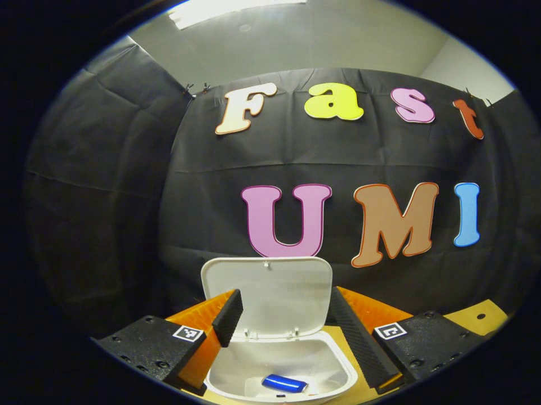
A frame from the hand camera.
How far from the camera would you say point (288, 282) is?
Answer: 22.4 cm
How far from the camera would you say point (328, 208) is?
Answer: 54.1 cm
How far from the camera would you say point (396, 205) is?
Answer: 44.9 cm
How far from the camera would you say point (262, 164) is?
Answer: 62.7 cm
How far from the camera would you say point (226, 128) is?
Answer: 69.0 cm
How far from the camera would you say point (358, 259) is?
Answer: 49.5 cm
